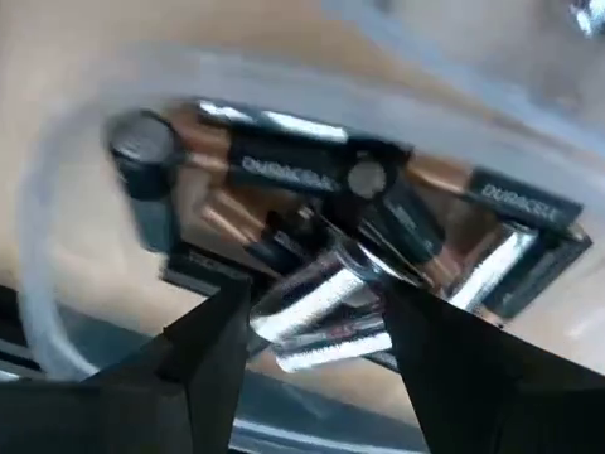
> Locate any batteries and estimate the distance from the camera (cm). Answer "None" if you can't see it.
(x=318, y=264), 11.2 cm
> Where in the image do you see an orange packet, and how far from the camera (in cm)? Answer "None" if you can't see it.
None
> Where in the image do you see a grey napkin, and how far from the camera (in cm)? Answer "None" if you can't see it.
None
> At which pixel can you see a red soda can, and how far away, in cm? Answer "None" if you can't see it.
None
